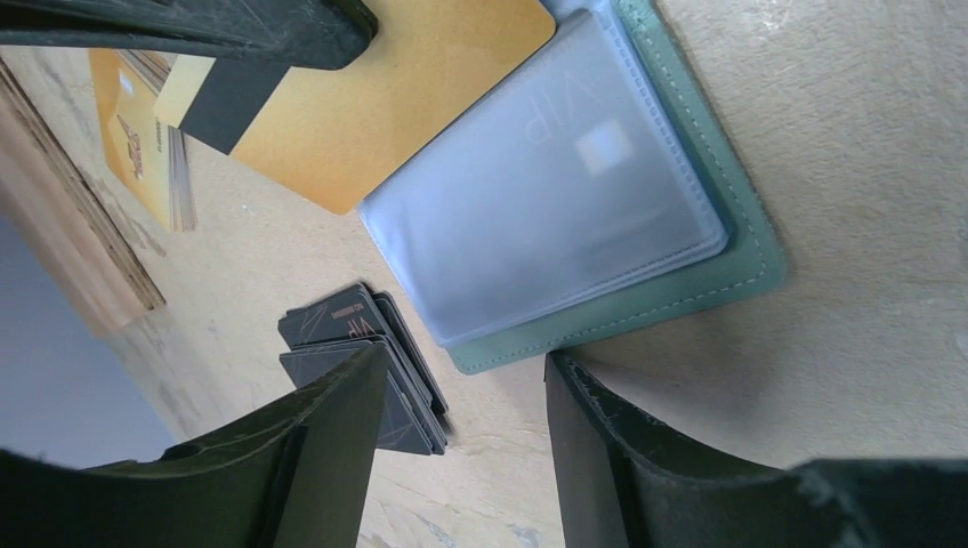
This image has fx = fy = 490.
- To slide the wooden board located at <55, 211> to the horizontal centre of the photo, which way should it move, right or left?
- Right.
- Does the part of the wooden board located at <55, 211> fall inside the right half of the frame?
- No.
